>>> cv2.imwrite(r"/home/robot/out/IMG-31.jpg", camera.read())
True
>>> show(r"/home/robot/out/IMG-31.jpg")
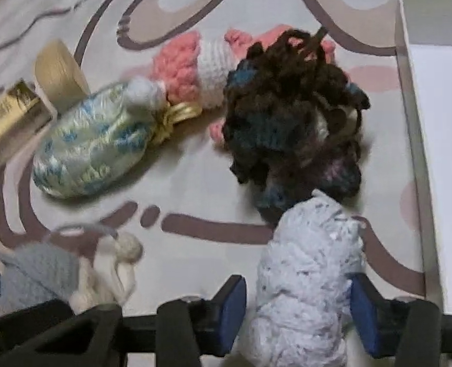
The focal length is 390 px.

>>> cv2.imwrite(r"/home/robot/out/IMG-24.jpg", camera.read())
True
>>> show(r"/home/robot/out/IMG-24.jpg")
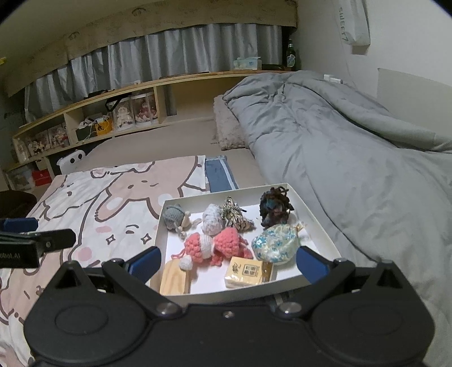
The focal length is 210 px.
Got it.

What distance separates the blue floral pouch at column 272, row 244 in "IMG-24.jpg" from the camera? 373 mm
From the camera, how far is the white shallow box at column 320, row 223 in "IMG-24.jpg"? 404 mm
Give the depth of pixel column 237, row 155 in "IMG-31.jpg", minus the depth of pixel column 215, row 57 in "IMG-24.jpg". -1083 mm
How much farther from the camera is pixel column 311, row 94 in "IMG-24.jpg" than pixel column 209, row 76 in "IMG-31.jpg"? 547 mm
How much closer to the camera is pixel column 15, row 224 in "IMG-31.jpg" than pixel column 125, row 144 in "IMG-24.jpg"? 800 mm
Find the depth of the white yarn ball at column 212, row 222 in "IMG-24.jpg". 428 mm
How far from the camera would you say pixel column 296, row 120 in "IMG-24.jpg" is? 717 mm
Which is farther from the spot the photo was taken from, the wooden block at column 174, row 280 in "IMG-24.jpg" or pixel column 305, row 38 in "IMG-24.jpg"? Pixel column 305, row 38 in "IMG-24.jpg"
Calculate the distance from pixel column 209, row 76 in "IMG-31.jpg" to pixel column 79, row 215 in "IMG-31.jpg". 117 mm
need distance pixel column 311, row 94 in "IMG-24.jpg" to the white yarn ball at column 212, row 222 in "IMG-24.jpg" 704 mm
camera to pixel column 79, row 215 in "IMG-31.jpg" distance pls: 232 mm
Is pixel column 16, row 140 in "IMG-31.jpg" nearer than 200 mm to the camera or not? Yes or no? No
